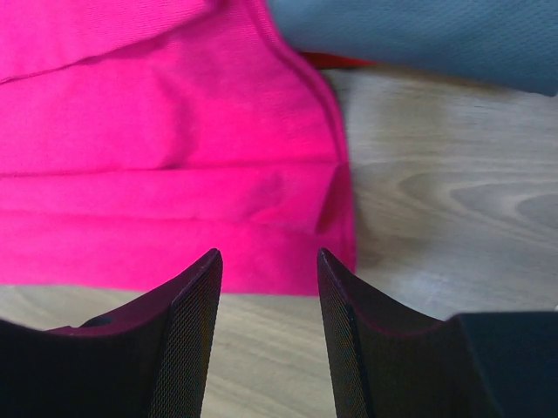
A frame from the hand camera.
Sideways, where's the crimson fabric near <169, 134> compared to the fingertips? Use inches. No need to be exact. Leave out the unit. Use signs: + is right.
-2
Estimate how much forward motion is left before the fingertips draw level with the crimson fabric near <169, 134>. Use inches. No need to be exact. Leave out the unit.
3
